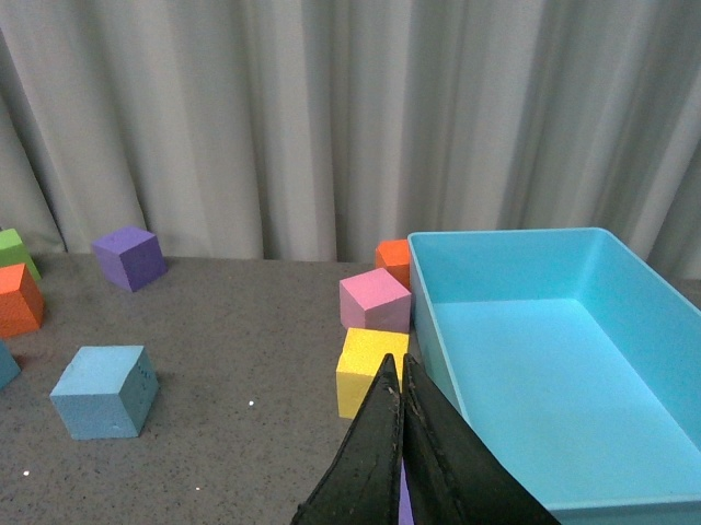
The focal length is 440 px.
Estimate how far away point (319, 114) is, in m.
0.548
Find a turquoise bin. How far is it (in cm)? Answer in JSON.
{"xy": [563, 349], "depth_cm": 48.4}
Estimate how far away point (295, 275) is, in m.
0.621
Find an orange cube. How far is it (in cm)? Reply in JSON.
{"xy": [20, 295], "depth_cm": 49.9}
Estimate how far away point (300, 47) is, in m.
0.499
